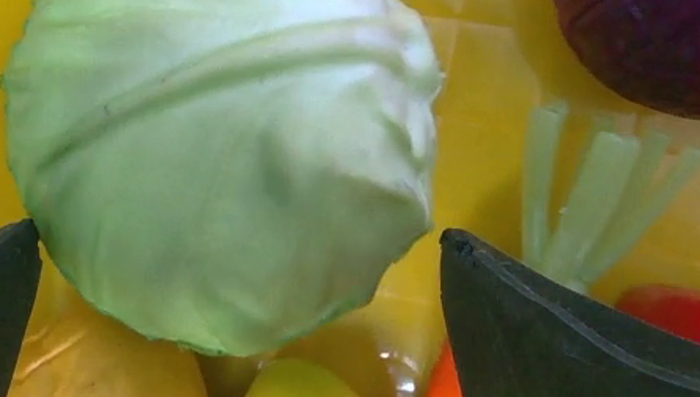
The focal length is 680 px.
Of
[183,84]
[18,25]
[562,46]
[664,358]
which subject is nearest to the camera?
[664,358]

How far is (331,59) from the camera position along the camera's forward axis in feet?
0.388

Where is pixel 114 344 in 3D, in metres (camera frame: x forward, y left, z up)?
(0.172, 0.061, -0.038)

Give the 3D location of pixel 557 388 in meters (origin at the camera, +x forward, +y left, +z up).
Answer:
(0.096, -0.027, -0.025)

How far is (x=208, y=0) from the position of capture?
11.8 centimetres

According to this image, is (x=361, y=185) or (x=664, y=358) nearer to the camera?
(x=664, y=358)

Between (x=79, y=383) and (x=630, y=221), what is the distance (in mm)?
137

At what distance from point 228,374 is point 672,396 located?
149mm

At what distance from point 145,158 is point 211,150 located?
1.2 cm

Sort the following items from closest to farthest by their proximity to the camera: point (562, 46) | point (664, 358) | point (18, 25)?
point (664, 358) < point (18, 25) < point (562, 46)

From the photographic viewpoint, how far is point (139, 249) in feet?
0.399

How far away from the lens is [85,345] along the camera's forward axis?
0.170m

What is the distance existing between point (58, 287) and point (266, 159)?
101 mm

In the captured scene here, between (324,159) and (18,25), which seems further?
(18,25)

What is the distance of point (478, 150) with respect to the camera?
0.199 m

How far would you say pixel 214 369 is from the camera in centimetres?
19.9

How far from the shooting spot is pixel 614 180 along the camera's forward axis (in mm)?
161

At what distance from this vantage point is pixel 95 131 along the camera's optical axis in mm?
117

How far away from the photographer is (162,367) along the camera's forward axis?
0.577ft

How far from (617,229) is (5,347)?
13.5 cm

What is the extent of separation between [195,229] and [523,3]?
0.396 feet

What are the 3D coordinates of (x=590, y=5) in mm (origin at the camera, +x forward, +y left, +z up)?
(158, -53, 43)
